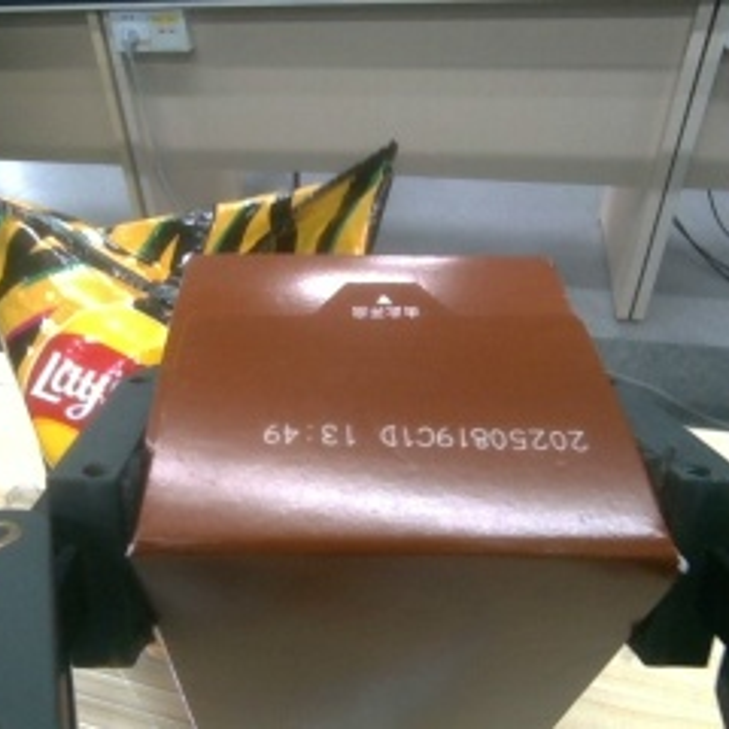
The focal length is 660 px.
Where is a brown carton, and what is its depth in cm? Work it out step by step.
Pixel: (408, 560)
Edges: (147, 492), (651, 492)
Apparent span = 651 - 147 = 504 px
Actual span ≈ 5.3 cm
Distance from the camera = focal length · actual span / apparent span = 660 · 5.3 / 504 = 6.9 cm
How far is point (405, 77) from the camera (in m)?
1.332
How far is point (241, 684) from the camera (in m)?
0.088
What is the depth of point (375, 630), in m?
0.076
